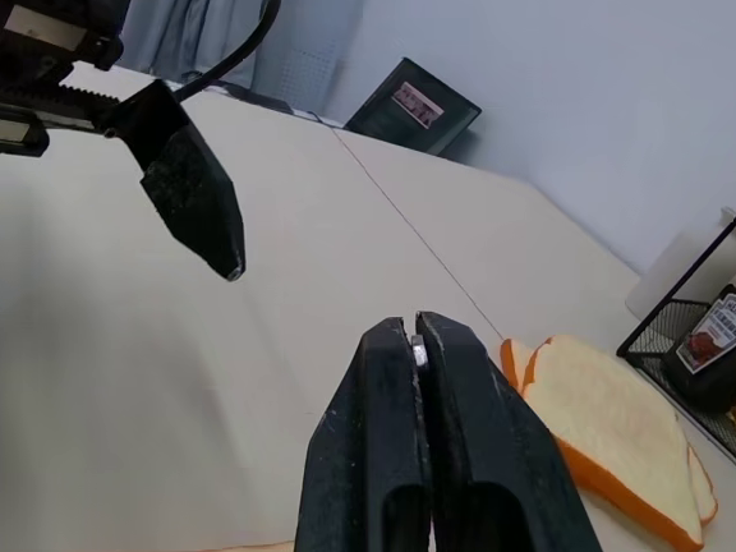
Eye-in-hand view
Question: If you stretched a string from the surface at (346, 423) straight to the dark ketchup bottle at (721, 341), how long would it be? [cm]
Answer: I get 45.1 cm.

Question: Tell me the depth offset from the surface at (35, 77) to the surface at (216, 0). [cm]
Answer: It's 104.6 cm deeper.

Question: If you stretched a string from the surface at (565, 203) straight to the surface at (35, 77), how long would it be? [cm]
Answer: Around 77.9 cm.

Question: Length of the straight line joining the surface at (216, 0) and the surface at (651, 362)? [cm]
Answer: They're about 121.6 cm apart.

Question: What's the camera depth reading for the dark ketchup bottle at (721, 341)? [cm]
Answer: Approximately 41.2 cm.

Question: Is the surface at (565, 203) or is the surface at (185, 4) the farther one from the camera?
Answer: That would be the surface at (185, 4).

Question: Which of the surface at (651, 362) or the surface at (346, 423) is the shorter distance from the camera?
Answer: The surface at (346, 423) is in front.

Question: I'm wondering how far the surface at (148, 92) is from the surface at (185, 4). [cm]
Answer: About 125.8 cm apart.

